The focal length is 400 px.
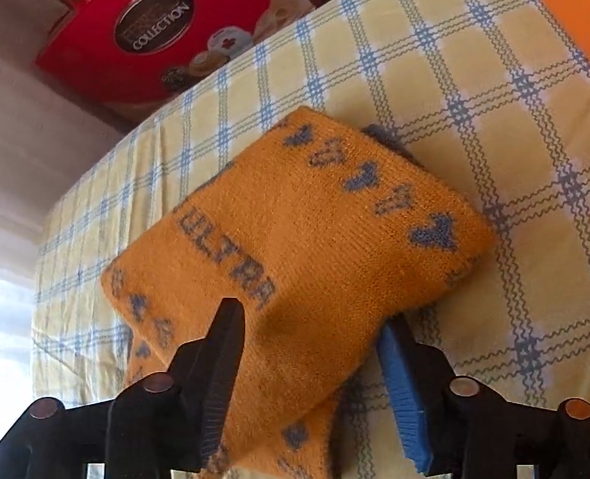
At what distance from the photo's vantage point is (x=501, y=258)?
4.52 inches

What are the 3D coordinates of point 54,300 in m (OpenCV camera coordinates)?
(-0.196, 0.053, 0.277)

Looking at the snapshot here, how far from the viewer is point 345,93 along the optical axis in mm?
171

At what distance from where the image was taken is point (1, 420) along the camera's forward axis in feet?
1.187

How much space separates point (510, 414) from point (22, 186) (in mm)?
458

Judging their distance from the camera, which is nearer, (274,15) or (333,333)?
(333,333)

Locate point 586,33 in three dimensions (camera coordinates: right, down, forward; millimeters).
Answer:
(104, -71, 98)

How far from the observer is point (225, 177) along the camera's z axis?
0.156 metres

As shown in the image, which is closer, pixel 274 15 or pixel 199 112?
pixel 199 112

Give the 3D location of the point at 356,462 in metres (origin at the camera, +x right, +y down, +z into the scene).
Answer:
(0.020, 0.077, 0.120)

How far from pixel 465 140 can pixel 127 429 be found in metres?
0.138

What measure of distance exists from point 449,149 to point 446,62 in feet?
0.140

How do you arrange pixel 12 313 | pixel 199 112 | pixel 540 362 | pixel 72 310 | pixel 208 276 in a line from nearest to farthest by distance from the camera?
pixel 540 362 < pixel 208 276 < pixel 199 112 < pixel 72 310 < pixel 12 313

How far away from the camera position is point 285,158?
144mm

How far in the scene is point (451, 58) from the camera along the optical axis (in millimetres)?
145

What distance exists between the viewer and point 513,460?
2.13 inches

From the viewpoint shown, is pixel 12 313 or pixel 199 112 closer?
pixel 199 112

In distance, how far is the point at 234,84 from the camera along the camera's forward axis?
0.218 m

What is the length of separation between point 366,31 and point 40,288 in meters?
0.331

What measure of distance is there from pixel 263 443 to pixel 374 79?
15.4cm

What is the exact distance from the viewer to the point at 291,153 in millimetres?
143

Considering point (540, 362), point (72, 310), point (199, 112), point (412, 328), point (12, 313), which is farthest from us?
point (12, 313)

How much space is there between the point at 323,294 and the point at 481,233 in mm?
52
